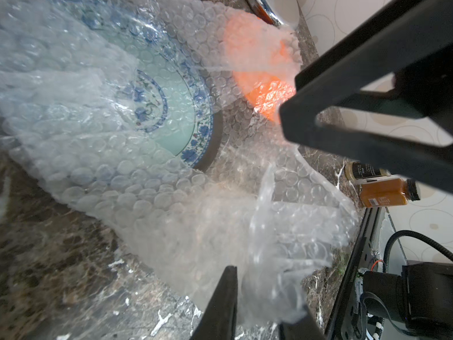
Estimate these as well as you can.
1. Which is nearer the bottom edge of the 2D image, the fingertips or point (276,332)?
point (276,332)
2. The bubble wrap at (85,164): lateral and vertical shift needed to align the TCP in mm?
102 mm left / 36 mm up
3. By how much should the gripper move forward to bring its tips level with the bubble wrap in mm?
42 mm
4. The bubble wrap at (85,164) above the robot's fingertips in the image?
yes
